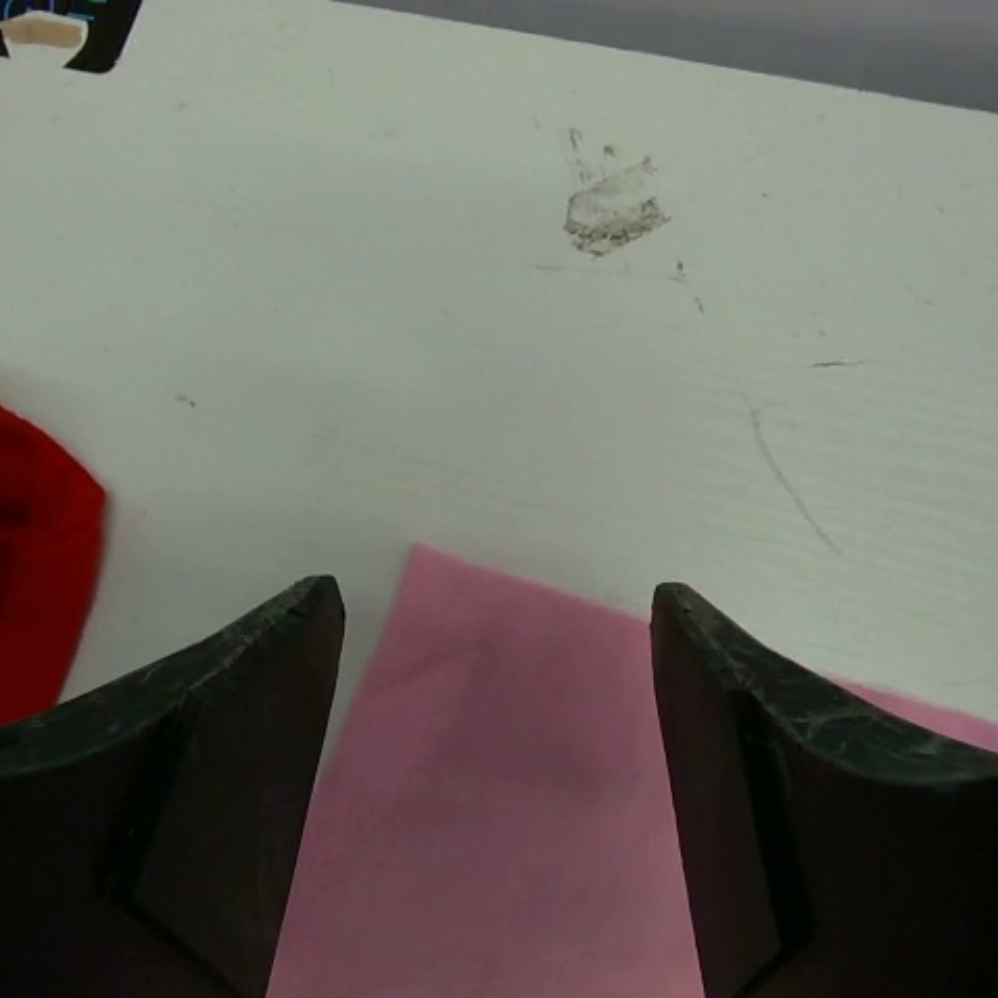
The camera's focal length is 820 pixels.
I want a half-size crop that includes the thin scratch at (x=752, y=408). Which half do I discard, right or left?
left

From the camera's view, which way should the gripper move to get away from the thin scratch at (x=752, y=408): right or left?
left

